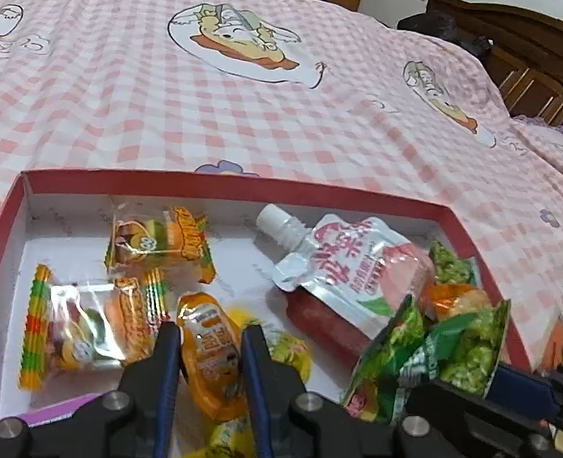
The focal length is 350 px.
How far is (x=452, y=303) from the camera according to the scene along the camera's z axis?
17.1 centimetres

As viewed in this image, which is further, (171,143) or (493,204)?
(493,204)

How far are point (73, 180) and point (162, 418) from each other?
12.6 cm

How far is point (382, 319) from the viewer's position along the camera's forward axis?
5.65 inches

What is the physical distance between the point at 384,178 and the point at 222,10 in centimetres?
53.5

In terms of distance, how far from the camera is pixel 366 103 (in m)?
0.459

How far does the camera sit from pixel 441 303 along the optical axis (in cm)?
17.1

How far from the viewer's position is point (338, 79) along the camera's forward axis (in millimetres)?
516

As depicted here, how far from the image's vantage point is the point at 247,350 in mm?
101

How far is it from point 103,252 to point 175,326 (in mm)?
72

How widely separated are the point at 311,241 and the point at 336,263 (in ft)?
0.070

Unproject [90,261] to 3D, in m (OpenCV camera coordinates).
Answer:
(-0.089, 0.015, 0.147)

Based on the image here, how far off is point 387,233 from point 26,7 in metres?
0.728

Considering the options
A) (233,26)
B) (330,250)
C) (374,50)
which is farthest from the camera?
(374,50)

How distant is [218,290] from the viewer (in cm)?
16.4

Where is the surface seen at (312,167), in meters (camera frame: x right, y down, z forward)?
(0.028, -0.053, 0.306)

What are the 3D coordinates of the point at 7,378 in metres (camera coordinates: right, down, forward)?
(-0.104, 0.059, 0.097)

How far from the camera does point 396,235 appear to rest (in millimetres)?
189

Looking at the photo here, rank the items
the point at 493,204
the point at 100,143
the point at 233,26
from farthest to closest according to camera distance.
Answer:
the point at 233,26, the point at 493,204, the point at 100,143

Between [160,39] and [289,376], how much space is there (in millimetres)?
524

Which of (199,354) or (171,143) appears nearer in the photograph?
(199,354)

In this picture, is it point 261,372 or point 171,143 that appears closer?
point 261,372

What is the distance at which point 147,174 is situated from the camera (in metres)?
0.161
